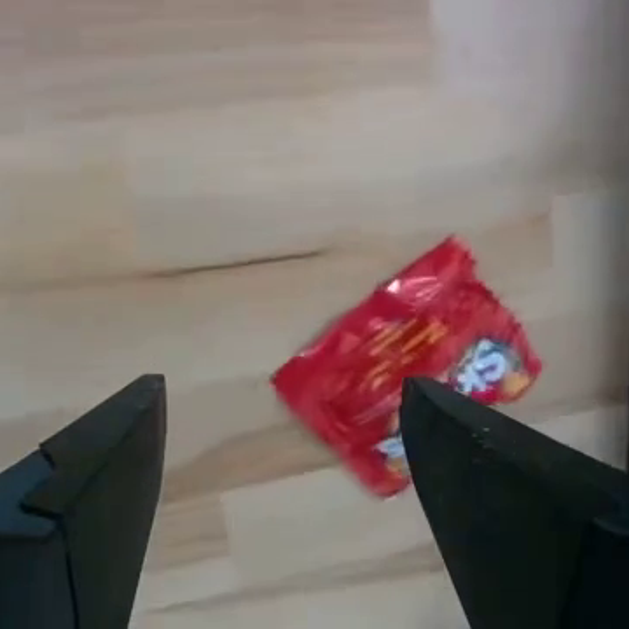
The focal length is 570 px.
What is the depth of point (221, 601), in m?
0.222
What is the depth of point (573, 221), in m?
0.207
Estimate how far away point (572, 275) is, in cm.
21.3
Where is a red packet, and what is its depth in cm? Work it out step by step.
Location: (406, 364)
Opposite edges: (322, 442), (500, 300)
Apparent size = sqrt((500 - 322)^2 + (442 - 300)^2) = 228 px
Real size ≈ 8.1 cm
Distance = focal length * real size / apparent size = 570 * 8.1 / 228 = 20.2 cm
